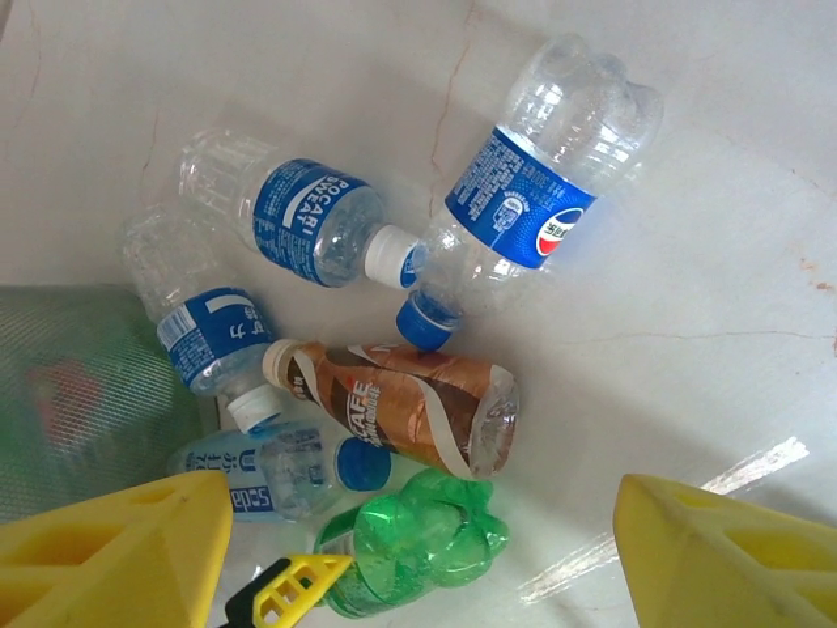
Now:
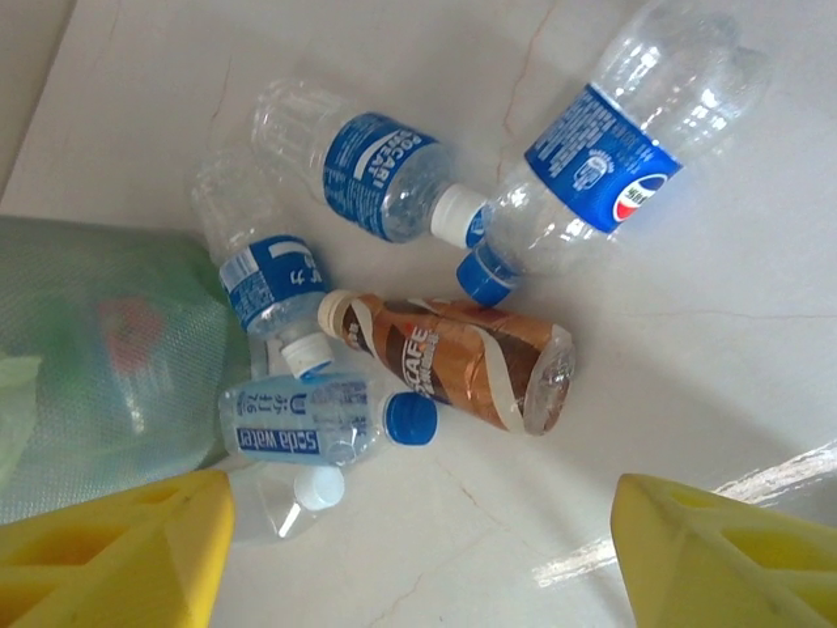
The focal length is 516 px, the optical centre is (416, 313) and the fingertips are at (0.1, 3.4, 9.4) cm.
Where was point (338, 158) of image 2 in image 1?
[266, 207]
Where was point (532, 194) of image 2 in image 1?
[456, 238]
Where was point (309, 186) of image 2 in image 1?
[241, 236]
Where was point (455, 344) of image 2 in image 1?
[397, 396]
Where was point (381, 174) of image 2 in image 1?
[309, 222]
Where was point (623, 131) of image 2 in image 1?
[533, 171]
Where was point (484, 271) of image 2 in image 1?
[422, 317]
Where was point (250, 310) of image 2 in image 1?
[190, 369]
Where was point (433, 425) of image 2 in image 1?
[387, 469]
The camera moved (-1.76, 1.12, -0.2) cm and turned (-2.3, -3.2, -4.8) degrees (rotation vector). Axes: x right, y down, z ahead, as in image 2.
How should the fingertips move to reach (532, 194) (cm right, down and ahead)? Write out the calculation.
Match in image 1: (456, 238)
Lens distortion: small
With the camera's turn undone = (456, 238) rotated by (2.3, 3.2, 4.8) degrees = (493, 221)
Parallax in x = 493 − 532 = -39 px
Pixels from centre = 493 − 416 = 77 px
Depth = (focal length × move right − pixels from centre × move ahead) ÷ parallax = (516 × (-1.76) − 77 × (-0.2)) ÷ (-39) = (-908.16 − (-15.4)) ÷ (-39) = -892.76 ÷ (-39) = 22.9 cm
Right of the camera = (x − centre x) × depth ÷ focal length = (532 − 416) × 22.9 ÷ 516 = 5.1 cm
Down from the camera = (y − centre y) × depth ÷ focal length = (194 − 313) × 22.9 ÷ 516 = -5.3 cm
From the fingertips = (right, down, depth) − fingertips = (5.1, -5.3, 22.9) − (0.1, 3.4, 9.4) = (5.0, -8.7, 13.5) cm
Would closing now pinch that exact spot? no
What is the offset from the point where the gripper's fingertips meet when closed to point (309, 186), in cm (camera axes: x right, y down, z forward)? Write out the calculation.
Match in image 1: (241, 236)
Lens distortion: small
With the camera's turn undone = (241, 236) rotated by (2.3, 3.2, 4.8) degrees = (279, 203)
Parallax in x = 279 − 309 = -30 px
Pixels from centre = 279 − 416 = -137 px
Depth = (focal length × move right − pixels from centre × move ahead) ÷ parallax = (516 × (-1.76) − (-137) × (-0.2)) ÷ (-30) = (-908.16 − 27.4) ÷ (-30) = -935.56 ÷ (-30) = 31.2 cm
Right of the camera = (x − centre x) × depth ÷ focal length = (309 − 416) × 31.2 ÷ 516 = -6.5 cm
Down from the camera = (y − centre y) × depth ÷ focal length = (186 − 313) × 31.2 ÷ 516 = -7.7 cm
From the fingertips = (right, down, depth) − fingertips = (-6.5, -7.7, 31.2) − (0.1, 3.4, 9.4) = (-6.6, -11.1, 21.8) cm
Would closing now pinch that exact spot? no
